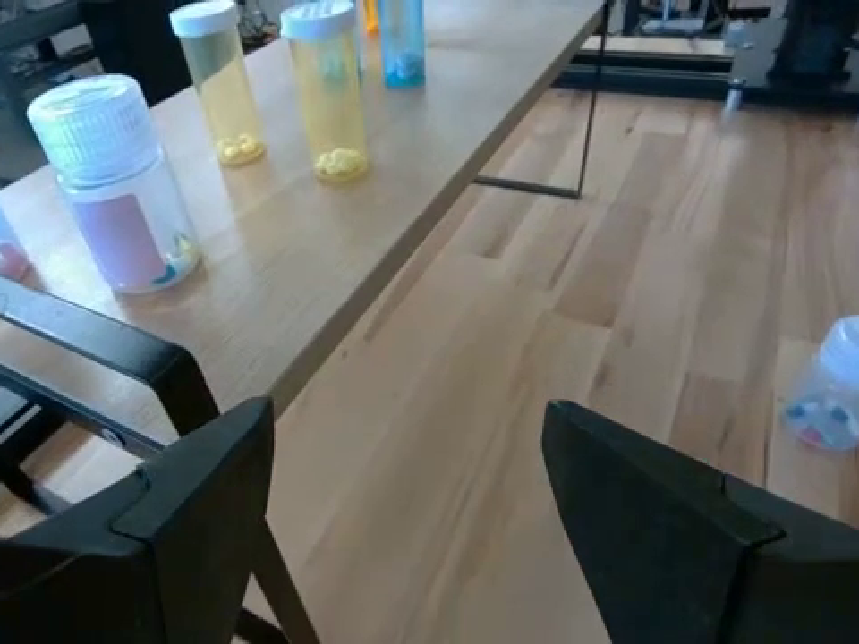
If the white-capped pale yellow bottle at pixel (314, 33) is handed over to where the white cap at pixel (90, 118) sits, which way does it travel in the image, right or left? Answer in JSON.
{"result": "left"}
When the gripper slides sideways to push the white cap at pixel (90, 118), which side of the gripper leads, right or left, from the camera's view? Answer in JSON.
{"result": "left"}
